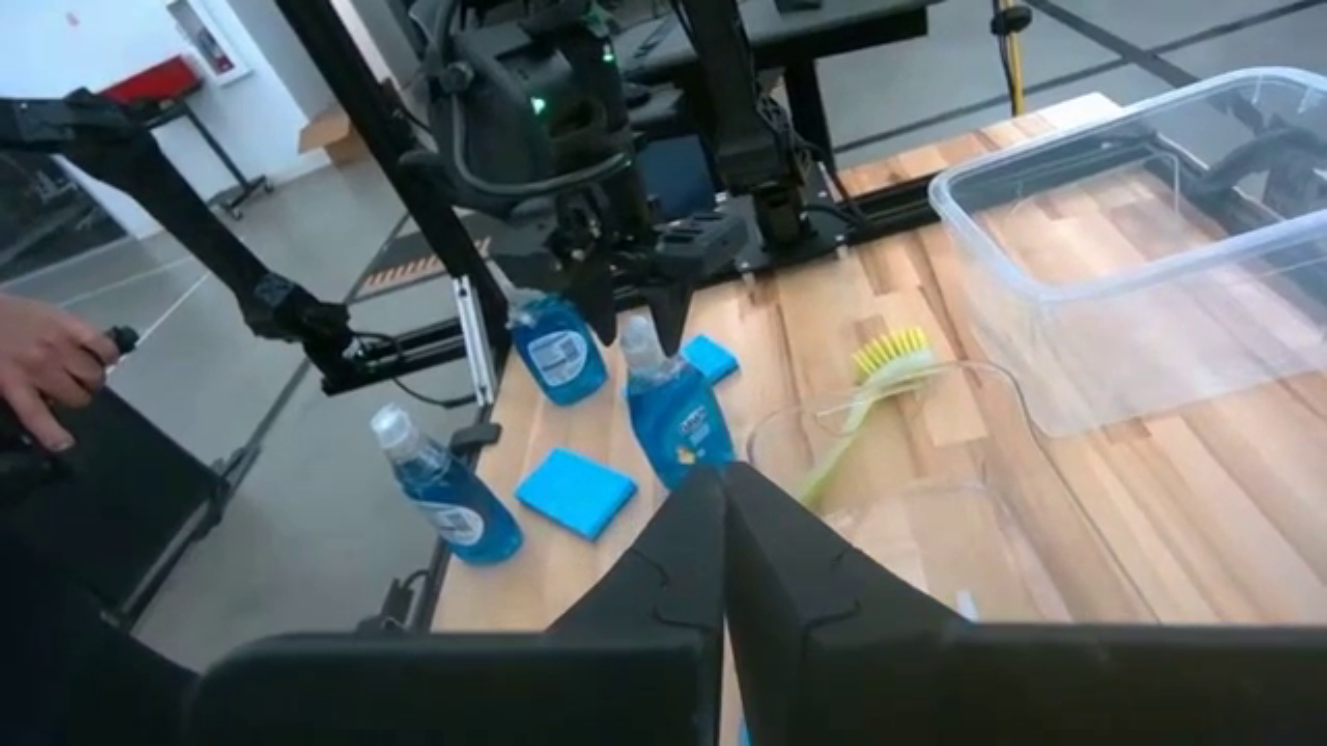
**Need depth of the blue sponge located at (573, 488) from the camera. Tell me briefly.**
The blue sponge located at (573, 488) lies at roughly 599 millimeters from the camera.

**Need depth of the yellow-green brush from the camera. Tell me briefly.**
The yellow-green brush lies at roughly 565 millimeters from the camera.

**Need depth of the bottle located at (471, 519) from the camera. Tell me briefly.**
The bottle located at (471, 519) lies at roughly 549 millimeters from the camera.

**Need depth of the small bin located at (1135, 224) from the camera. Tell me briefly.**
The small bin located at (1135, 224) lies at roughly 615 millimeters from the camera.

